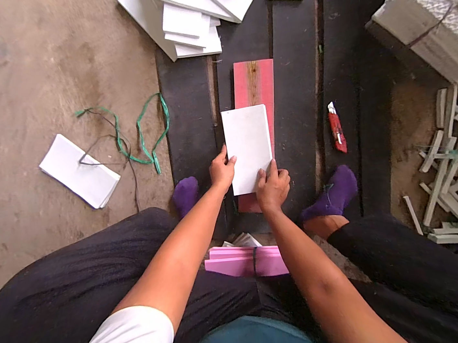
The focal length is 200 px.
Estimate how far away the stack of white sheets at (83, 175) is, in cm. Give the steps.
Endpoints: (48, 150), (111, 194)
Actual size ≈ 28.0 cm
Size in pixels = √((111 − 48)² + (194 − 150)²) = 77 px
Distance from the camera = focal length × actual size / size in pixels = 200 × 28.0 / 77 = 72.7 cm
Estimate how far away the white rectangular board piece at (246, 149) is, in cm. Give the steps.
Endpoints: (241, 108), (254, 192)
Actual size ≈ 27.1 cm
Size in pixels = √((254 − 241)² + (192 − 108)²) = 85 px
Distance from the camera = focal length × actual size / size in pixels = 200 × 27.1 / 85 = 63.8 cm
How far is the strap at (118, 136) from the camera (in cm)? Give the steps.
Endpoints: (75, 116), (169, 116)
Actual size ≈ 32.9 cm
Size in pixels = 169 − 75 = 94 px
Distance from the camera = focal length × actual size / size in pixels = 200 × 32.9 / 94 = 70.0 cm
